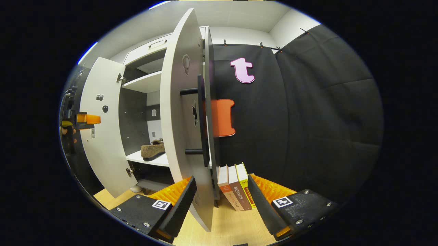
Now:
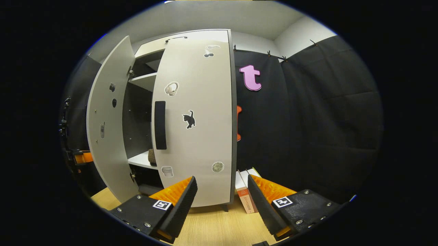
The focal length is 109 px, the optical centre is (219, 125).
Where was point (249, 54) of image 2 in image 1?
[240, 48]
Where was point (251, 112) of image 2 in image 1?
[245, 105]
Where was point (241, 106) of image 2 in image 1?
[233, 100]
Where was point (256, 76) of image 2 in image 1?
[248, 68]
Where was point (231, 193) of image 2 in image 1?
[216, 190]
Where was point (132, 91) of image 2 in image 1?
[126, 95]
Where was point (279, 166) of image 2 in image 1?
[277, 161]
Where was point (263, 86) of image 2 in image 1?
[256, 78]
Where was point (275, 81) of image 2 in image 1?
[270, 72]
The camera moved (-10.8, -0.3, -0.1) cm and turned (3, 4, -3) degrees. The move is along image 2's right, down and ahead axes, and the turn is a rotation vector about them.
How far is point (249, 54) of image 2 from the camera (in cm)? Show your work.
In image 1: (240, 48)
Lens distortion: too large to triangulate
Depth by eye ≈ 88.5 cm
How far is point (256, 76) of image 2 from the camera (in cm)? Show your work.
In image 1: (248, 68)
Lens distortion: too large to triangulate
Depth by eye ≈ 84.2 cm
